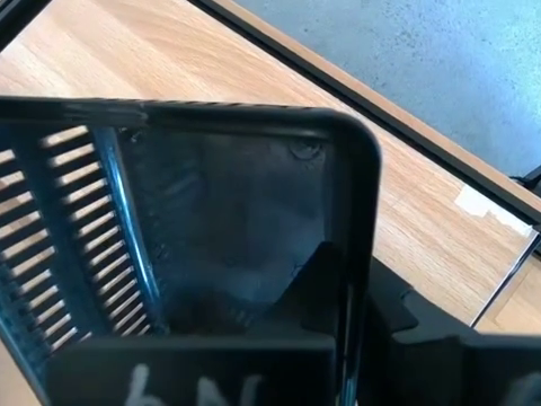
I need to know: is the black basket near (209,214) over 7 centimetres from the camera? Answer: yes
